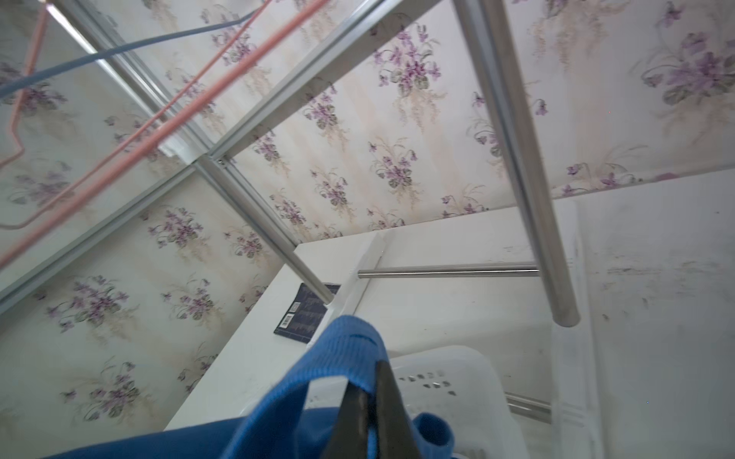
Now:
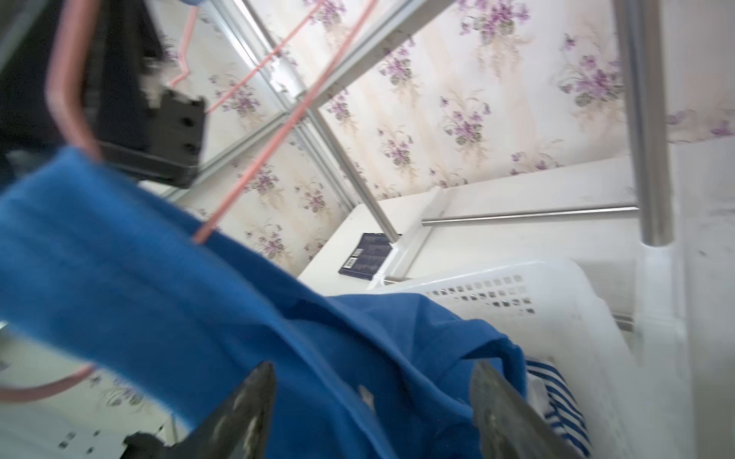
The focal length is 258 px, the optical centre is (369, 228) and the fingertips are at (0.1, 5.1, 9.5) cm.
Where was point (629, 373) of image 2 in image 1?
out of view
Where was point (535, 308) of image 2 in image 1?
[460, 399]
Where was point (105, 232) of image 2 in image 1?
out of view
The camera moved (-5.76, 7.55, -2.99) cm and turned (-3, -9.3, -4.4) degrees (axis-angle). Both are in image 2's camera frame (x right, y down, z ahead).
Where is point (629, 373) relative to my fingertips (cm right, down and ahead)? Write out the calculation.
In image 1: out of view, so can't triangulate
Depth by eye ≈ 16.2 cm
Right of the camera ≈ 16.3 cm
Down from the camera ≈ 8.6 cm
Offset = (right, down, depth) - fingertips = (16.3, 8.6, 16.2) - (0.1, 5.1, 9.5) = (16.2, 3.5, 6.7) cm
Between the fingers? no
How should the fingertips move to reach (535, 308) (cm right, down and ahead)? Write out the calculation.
In image 1: (460, 399)
Lens distortion: small
Without the rotation = (460, 399) rotated by (3, 9.3, 4.4) degrees = (492, 399)
Parallax in y = 399 - 308 = 91 px
Pixels from centre = 399 - 228 = 171 px
Depth = (focal length × move down - pixels from centre × move ahead) / parallax = (258 × 7.55 - 171 × (-2.99)) / 91 = (1947.9 - (-511.29)) / 91 = 2459.19 / 91 = 27.0 cm
Right of the camera ≈ 17.4 cm
Down from the camera ≈ 7.8 cm
Offset = (right, down, depth) - fingertips = (17.4, 7.8, 27.0) - (0.1, 5.1, 9.5) = (17.3, 2.7, 17.5) cm
Between the fingers? no
